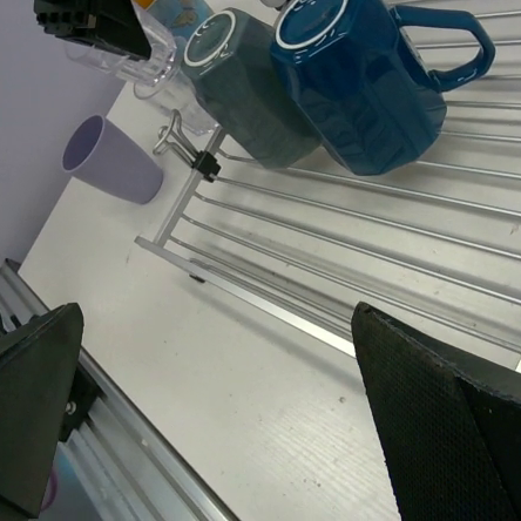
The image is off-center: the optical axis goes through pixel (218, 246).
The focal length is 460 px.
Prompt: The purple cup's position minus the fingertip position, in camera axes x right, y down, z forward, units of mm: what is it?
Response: (-124, -116, 358)

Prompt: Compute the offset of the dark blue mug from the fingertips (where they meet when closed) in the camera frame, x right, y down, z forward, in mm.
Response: (72, -118, 101)

